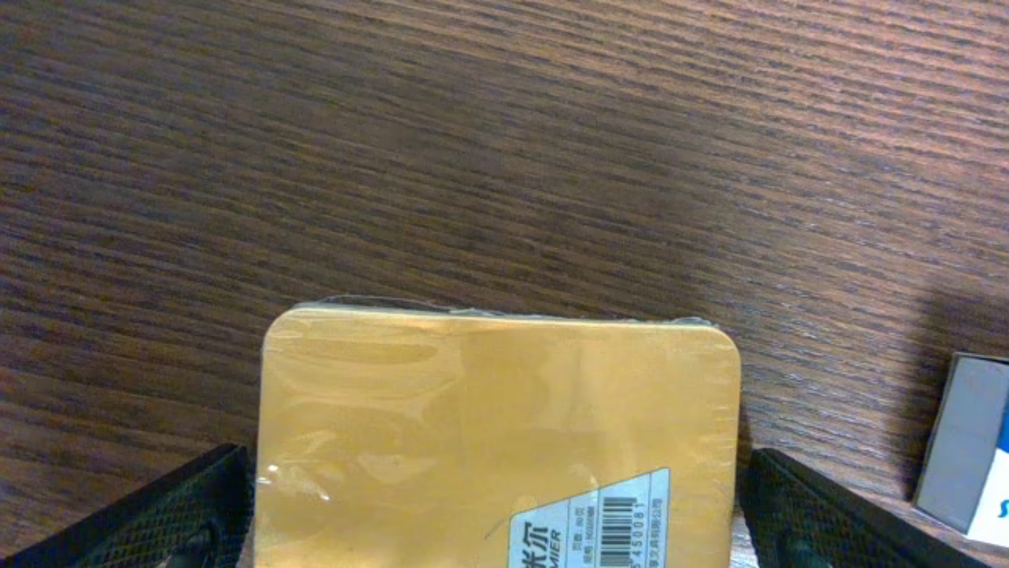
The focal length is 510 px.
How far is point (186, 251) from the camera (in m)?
0.101
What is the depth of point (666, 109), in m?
0.100
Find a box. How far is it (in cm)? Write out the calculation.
Pixel: (962, 496)
Opposite edges: (961, 354), (961, 532)
Size in the image = 532 - 354 = 178 px
Actual size: about 3.1 cm
Depth = focal length * actual size / size in the image = 510 * 3.1 / 178 = 8.9 cm
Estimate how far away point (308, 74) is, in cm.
10.1
